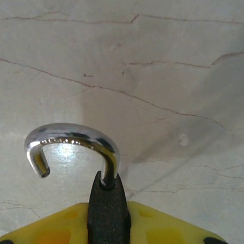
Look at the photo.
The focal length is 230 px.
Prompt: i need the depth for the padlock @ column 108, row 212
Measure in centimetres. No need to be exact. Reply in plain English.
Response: The depth of the padlock @ column 108, row 212 is 8 centimetres.

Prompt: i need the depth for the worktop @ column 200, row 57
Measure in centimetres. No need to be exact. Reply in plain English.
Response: The depth of the worktop @ column 200, row 57 is 9 centimetres.

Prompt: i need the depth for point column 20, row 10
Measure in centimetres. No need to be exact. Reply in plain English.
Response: The depth of point column 20, row 10 is 8 centimetres.

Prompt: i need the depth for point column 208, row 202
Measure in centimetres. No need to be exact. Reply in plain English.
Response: The depth of point column 208, row 202 is 12 centimetres.

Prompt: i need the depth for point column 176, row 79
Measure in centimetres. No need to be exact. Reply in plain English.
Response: The depth of point column 176, row 79 is 9 centimetres.

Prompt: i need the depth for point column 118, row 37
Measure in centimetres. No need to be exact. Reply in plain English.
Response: The depth of point column 118, row 37 is 9 centimetres.

